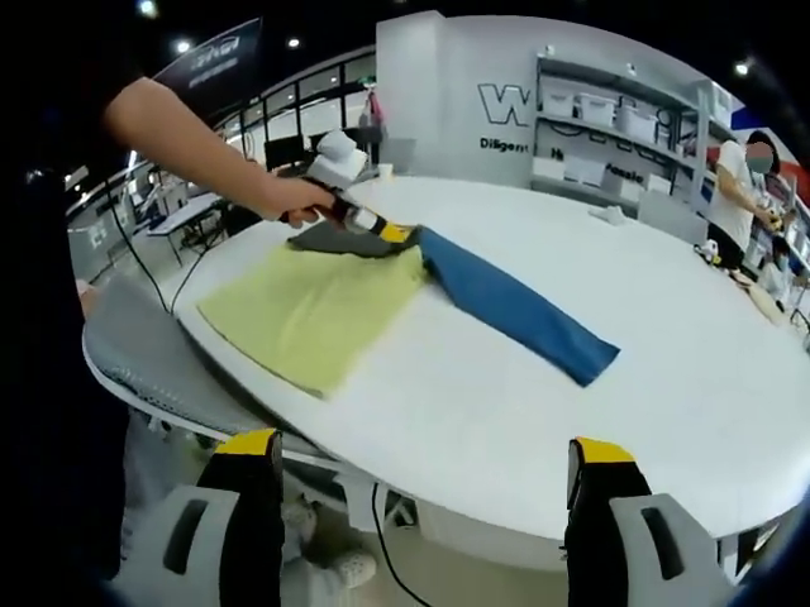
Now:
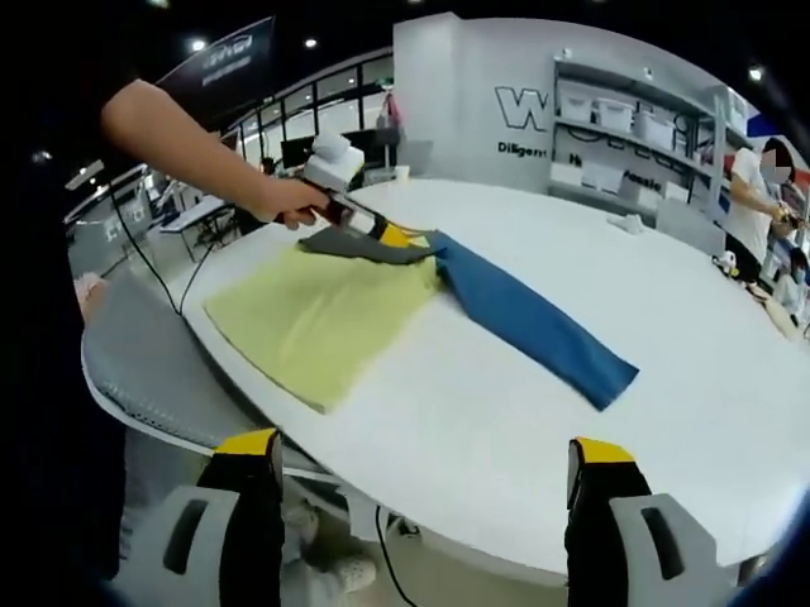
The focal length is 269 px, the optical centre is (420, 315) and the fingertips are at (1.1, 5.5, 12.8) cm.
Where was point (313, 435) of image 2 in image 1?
[312, 421]
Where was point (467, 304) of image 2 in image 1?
[455, 294]
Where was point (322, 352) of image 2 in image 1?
[317, 343]
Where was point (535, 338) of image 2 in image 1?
[520, 323]
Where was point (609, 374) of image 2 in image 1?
[591, 354]
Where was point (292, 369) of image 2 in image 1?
[290, 360]
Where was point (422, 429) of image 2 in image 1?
[416, 411]
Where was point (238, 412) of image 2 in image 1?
[237, 405]
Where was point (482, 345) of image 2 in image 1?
[470, 333]
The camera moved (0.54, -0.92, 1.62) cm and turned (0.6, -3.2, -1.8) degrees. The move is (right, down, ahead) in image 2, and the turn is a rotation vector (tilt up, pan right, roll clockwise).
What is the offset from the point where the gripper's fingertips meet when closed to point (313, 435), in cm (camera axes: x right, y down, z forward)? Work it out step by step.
In image 1: (312, 421)
Lens distortion: too large to triangulate
Depth by eye ≈ 20.2 cm
Right of the camera ≈ -9.3 cm
Down from the camera ≈ 10.4 cm
Offset = (right, down, depth) - fingertips = (-9.3, 10.4, 20.2) - (1.1, 5.5, 12.8) = (-10.4, 4.9, 7.4) cm
Would closing now pinch that exact spot? no
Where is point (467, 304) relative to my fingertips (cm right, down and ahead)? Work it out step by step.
In image 1: (455, 294)
Lens distortion: small
With the camera's turn undone = (455, 294) rotated by (-0.6, 3.2, 1.8) degrees = (471, 298)
Parallax in y = 298 - 304 = -6 px, too small to triangulate
Depth by eye ≈ 33.3 cm
Right of the camera = (x - centre x) × depth / focal length = (467 - 420) × 33.3 / 269 = 5.8 cm
Down from the camera = (y - centre y) × depth / focal length = (304 - 315) × 33.3 / 269 = -1.4 cm
Offset = (right, down, depth) - fingertips = (5.8, -1.4, 33.3) - (1.1, 5.5, 12.8) = (4.7, -6.9, 20.5) cm
Would closing now pinch that exact spot? no
